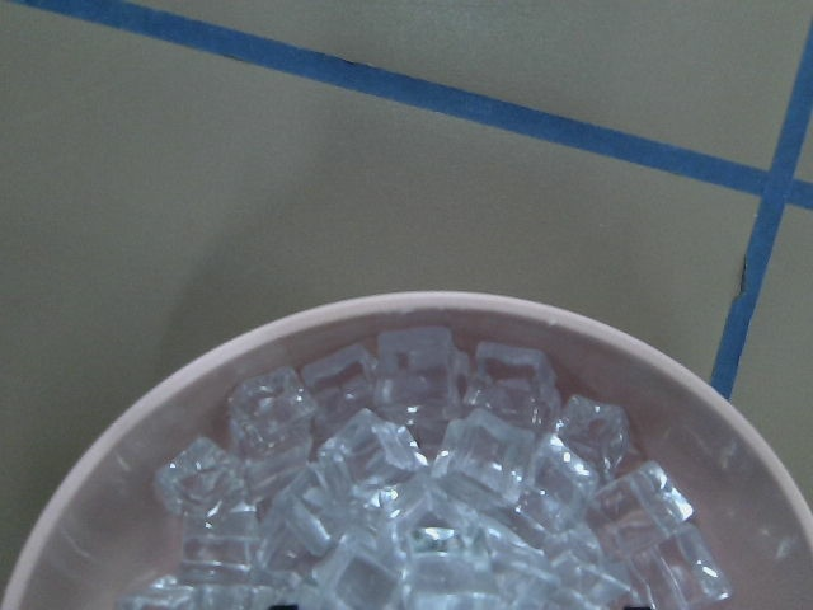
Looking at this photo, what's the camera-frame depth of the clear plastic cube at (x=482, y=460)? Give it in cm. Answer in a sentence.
The clear plastic cube at (x=482, y=460) lies at roughly 17.1 cm from the camera.
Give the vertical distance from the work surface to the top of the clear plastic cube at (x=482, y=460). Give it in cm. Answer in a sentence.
The top of the clear plastic cube at (x=482, y=460) is 5.9 cm above the work surface.
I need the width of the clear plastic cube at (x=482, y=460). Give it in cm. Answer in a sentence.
The clear plastic cube at (x=482, y=460) is approximately 2.6 cm in width.
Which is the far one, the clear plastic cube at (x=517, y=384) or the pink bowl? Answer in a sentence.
Between the pink bowl and the clear plastic cube at (x=517, y=384), the one that lies farther from the camera is the clear plastic cube.
